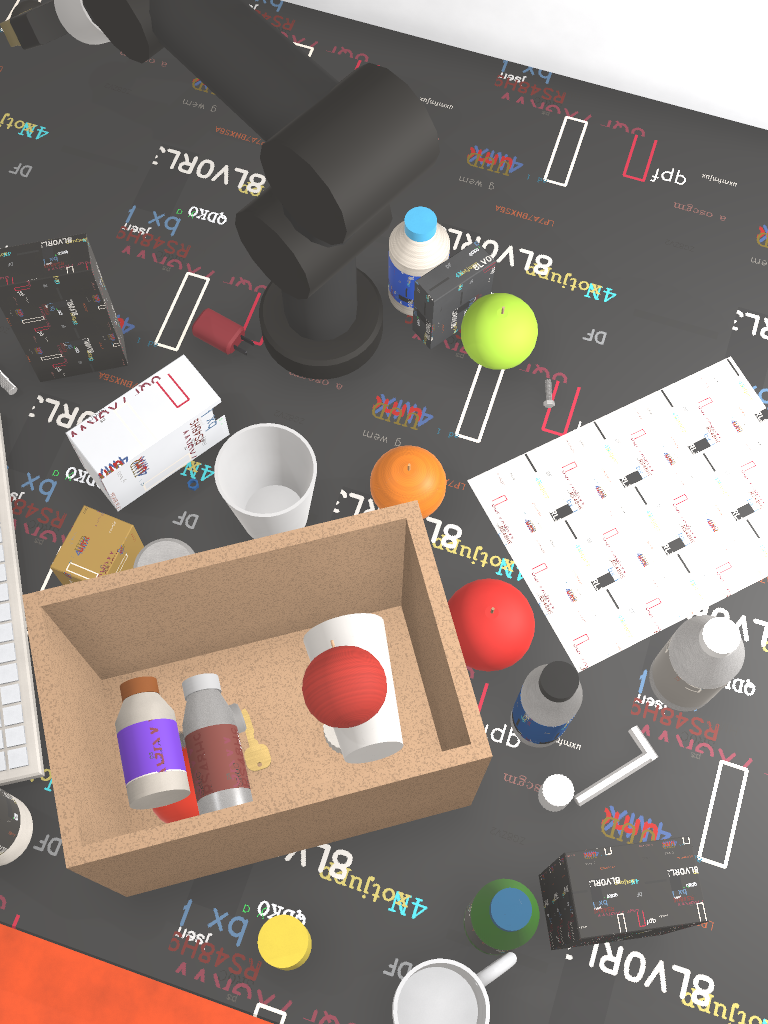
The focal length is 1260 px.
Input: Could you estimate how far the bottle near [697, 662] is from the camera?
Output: ~101.5cm
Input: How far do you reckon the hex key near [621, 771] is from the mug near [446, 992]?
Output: ~23.6cm
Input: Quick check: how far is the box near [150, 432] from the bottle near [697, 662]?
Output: ~51.4cm
